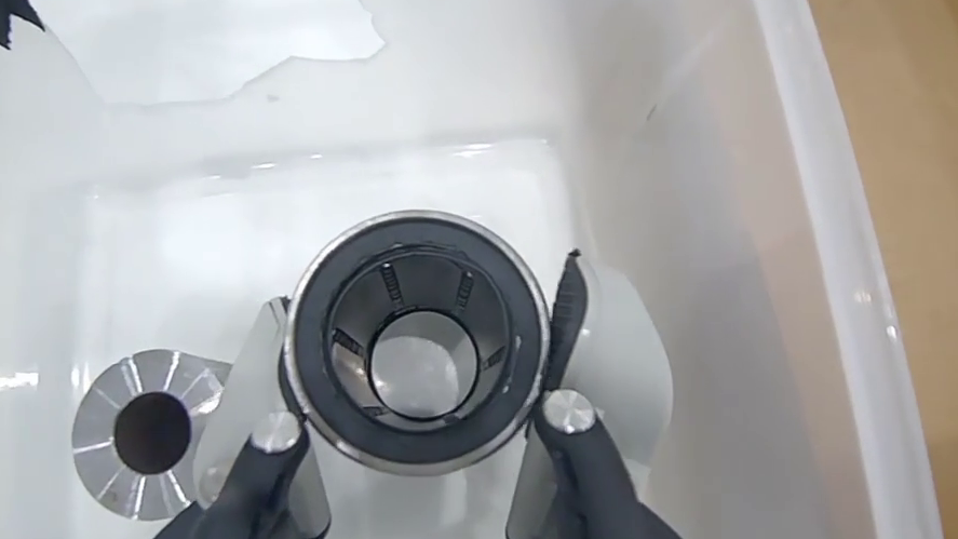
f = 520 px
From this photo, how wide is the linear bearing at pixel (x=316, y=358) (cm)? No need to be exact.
It's about 5 centimeters across.
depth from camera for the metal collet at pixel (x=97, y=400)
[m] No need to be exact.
0.12 meters or so.
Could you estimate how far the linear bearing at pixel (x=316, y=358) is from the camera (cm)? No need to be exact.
Somewhere near 10 centimeters.
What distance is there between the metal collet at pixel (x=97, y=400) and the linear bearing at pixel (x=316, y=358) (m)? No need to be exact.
Best guess: 0.06 meters.
